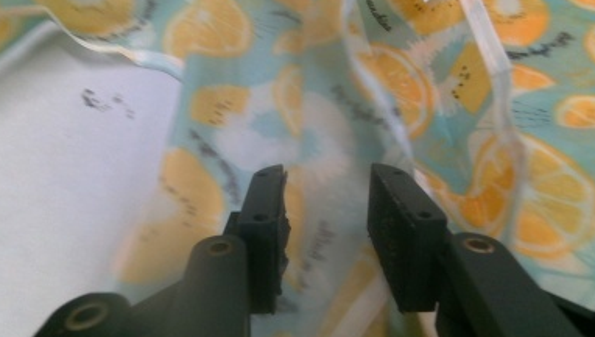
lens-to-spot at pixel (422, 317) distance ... 8.4 centimetres.
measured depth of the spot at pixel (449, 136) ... 13.5 centimetres.
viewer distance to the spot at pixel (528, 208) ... 11.8 centimetres.
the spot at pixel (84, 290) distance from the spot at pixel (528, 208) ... 15.5 centimetres.
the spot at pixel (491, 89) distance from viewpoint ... 11.9 centimetres.
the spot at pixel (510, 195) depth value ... 12.0 centimetres.
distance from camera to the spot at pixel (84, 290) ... 11.1 centimetres.
